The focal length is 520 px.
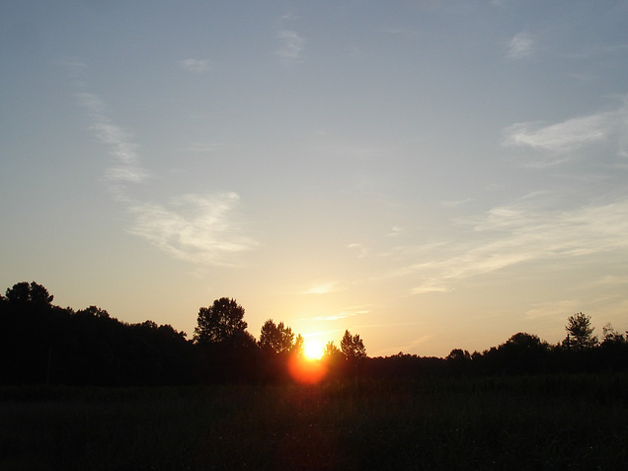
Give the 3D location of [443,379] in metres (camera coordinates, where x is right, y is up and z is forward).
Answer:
(6.78, -7.54, 27.31)

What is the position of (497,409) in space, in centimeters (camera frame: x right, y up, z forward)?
(500, -475, 1427)

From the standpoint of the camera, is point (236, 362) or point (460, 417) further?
point (236, 362)

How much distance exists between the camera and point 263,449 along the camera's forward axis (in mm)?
12116

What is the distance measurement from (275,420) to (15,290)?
63.3 m

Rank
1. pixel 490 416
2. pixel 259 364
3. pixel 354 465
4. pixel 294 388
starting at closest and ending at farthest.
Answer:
pixel 354 465 < pixel 490 416 < pixel 294 388 < pixel 259 364

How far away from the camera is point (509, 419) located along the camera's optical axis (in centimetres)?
1278

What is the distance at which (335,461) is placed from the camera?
36.1ft

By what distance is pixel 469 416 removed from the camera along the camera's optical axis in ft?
43.6

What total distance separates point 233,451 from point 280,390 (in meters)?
12.2

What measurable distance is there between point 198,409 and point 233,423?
16.4 ft

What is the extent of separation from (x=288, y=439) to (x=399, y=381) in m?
15.5

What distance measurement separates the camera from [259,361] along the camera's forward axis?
77.2 metres

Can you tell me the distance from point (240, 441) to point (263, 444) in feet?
2.40

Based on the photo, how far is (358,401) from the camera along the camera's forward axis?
19.6m

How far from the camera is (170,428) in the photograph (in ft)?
51.6

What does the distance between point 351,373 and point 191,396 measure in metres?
20.3

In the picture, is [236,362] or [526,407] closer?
[526,407]

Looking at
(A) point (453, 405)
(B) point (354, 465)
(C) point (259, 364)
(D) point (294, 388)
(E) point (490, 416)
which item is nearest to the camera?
(B) point (354, 465)

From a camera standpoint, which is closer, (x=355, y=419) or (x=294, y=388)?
(x=355, y=419)

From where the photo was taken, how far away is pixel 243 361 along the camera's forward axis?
77.4 metres

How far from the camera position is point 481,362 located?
45841 mm

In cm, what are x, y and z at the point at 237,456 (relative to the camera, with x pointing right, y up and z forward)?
(-175, -505, 1194)
